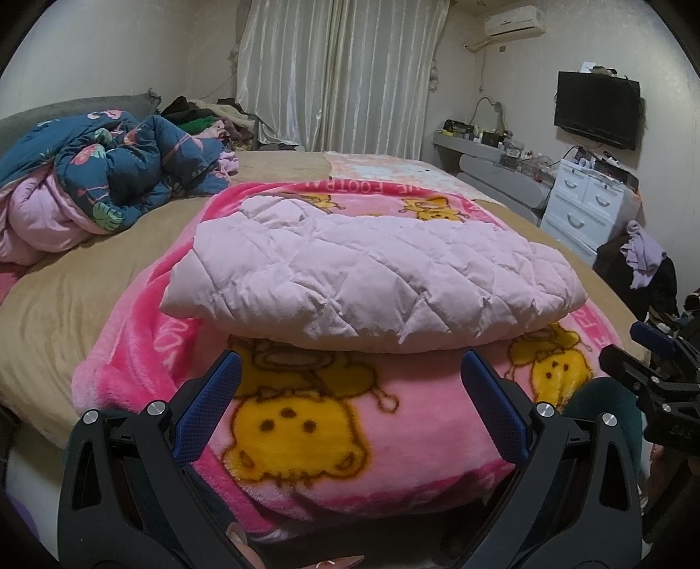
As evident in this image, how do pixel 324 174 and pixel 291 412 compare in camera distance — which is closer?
pixel 291 412

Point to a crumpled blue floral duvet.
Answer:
(110, 175)

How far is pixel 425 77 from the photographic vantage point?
2.334 metres

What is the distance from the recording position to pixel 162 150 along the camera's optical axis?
684 millimetres

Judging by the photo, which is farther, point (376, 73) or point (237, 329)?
point (376, 73)

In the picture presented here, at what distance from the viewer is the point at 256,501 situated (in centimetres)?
18.5

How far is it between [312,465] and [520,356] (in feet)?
1.004

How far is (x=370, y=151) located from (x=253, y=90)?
4.957ft

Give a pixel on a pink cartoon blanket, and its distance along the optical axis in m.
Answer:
[306, 420], 0.244 m

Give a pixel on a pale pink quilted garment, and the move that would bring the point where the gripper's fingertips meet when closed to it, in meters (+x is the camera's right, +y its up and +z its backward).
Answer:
[372, 280], offset (0.023, 0.033, -0.136)

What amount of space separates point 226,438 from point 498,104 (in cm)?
325.6

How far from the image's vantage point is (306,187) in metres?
0.839

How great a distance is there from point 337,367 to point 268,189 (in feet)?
2.265

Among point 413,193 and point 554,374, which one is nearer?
point 554,374

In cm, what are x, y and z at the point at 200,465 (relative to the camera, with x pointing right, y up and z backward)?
(-14.3, -17.9, -18.3)

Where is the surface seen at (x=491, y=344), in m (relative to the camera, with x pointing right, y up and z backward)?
(0.200, -0.092, -0.333)

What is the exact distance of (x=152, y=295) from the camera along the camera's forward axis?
331 mm

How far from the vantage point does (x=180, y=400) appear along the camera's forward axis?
0.071m

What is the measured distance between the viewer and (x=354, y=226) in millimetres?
350

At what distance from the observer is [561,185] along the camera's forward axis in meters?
1.258
